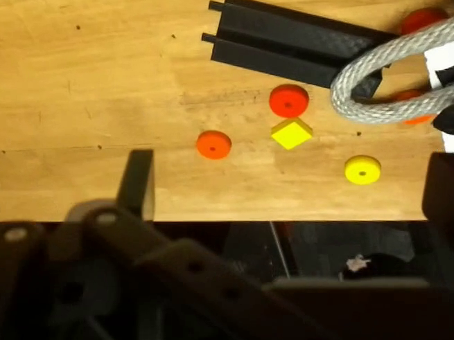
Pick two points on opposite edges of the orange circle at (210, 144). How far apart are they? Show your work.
Actual size ≈ 3.8 cm
Opposite edges: (196, 142), (231, 148)
Size in the image = √((231 − 196)² + (148 − 142)²) = 36 px
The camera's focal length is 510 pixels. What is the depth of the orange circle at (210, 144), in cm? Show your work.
Depth = focal length × actual size / size in the image = 510 × 3.8 / 36 = 53.8 cm
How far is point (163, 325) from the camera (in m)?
0.099
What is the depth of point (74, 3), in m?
0.467
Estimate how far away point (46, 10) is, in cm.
47.8
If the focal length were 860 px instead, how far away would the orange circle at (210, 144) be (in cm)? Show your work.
Depth = focal length × actual size / size in the image = 860 × 3.8 / 36 = 90.8 cm
